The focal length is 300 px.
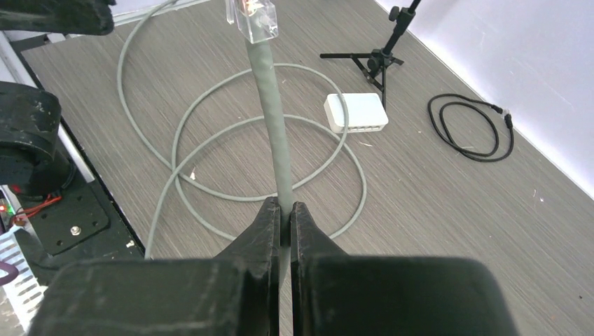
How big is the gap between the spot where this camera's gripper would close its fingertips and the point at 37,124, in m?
0.284

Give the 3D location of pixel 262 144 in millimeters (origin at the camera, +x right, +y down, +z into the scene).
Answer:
(-49, -43, 482)

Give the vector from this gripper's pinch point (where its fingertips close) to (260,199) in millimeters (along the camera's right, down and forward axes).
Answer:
(-43, 22, 286)

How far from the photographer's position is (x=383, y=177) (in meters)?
0.505

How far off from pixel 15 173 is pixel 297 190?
1.065ft

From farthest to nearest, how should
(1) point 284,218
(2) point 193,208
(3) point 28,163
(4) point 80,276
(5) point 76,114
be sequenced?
(5) point 76,114
(2) point 193,208
(3) point 28,163
(1) point 284,218
(4) point 80,276

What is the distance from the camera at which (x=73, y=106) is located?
0.440 m

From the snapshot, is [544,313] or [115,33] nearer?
[544,313]

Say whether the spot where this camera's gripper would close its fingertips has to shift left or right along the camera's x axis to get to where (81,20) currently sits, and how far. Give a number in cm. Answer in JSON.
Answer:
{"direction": "left", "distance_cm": 4.6}

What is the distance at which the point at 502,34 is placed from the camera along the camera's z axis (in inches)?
23.53

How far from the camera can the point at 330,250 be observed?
8.5 centimetres

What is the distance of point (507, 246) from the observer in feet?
1.631

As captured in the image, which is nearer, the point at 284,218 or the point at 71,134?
the point at 284,218

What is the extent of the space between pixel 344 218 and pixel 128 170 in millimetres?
316

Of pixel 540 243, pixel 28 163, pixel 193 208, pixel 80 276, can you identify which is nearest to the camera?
pixel 80 276

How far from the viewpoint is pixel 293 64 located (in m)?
0.564

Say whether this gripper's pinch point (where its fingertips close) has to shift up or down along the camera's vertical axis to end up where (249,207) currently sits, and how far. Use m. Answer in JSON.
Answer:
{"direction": "down", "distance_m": 0.033}

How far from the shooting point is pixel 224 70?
1.748 ft

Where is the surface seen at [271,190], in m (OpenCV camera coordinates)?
(-0.032, 0.028, 0.449)

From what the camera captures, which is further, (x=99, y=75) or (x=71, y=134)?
(x=99, y=75)

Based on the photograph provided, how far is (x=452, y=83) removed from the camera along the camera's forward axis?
66.0 centimetres

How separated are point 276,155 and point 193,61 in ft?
1.589

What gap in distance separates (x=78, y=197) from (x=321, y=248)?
15.75 inches

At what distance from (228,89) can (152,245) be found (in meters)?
0.279

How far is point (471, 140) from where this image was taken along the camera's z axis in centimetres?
59.2

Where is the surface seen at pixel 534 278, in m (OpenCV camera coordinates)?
(0.389, 0.171, 0.482)

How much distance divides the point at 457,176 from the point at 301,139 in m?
0.291
